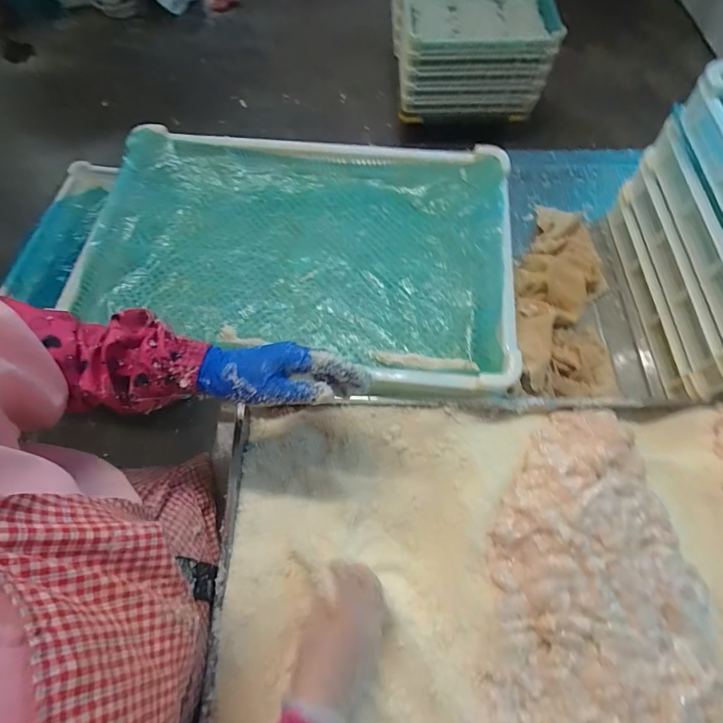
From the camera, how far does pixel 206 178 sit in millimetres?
662

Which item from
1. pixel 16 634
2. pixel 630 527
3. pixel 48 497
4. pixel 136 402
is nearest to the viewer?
pixel 16 634

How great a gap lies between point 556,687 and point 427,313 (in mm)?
428

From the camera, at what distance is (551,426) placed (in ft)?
1.581

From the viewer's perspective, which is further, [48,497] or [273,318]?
[273,318]

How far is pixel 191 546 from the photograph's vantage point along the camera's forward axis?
423mm

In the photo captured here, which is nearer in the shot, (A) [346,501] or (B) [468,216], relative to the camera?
(A) [346,501]

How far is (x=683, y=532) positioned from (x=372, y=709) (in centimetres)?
39.4

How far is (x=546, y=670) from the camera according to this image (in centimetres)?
39.3

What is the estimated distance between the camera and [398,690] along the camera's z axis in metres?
0.399

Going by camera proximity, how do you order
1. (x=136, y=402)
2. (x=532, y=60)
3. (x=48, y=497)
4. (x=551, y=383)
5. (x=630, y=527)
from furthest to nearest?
1. (x=532, y=60)
2. (x=551, y=383)
3. (x=630, y=527)
4. (x=136, y=402)
5. (x=48, y=497)

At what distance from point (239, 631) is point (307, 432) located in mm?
215

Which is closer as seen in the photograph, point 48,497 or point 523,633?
point 48,497

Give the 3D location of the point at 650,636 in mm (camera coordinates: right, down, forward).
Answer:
(281, 268, 390)

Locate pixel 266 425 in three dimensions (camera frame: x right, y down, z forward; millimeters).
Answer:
(-122, 83, 519)

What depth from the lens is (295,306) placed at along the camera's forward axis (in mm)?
568

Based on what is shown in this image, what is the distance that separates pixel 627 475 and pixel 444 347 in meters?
0.250

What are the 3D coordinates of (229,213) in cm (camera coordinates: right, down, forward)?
(-21.6, -24.3, 65.6)

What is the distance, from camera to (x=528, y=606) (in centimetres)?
40.6

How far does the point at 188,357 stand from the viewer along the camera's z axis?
365 mm

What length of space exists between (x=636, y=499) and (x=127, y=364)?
52.7 cm

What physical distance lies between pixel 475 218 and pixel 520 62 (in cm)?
148.7

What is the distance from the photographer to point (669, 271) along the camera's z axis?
1.903 feet
